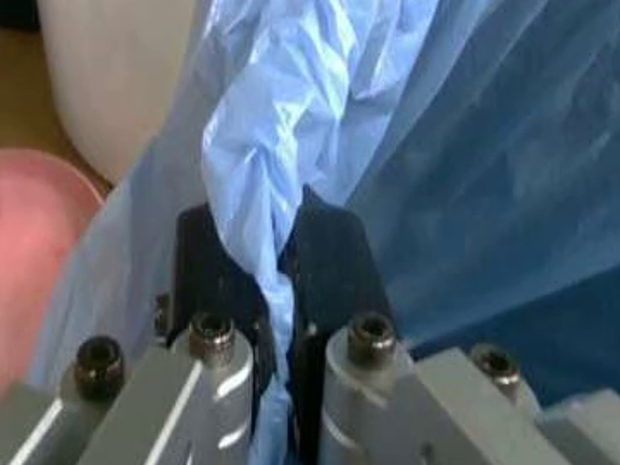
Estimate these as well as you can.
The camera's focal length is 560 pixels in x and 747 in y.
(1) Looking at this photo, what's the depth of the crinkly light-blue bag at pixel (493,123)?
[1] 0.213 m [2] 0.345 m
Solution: 1
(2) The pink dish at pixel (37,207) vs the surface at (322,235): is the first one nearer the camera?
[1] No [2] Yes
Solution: 1
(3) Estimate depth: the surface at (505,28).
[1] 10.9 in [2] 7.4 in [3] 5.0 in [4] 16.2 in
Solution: 2
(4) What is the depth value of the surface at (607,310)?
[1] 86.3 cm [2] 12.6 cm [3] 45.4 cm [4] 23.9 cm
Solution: 4
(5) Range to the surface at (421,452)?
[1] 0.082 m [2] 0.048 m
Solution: 1
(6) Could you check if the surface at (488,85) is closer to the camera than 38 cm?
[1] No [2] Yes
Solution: 2
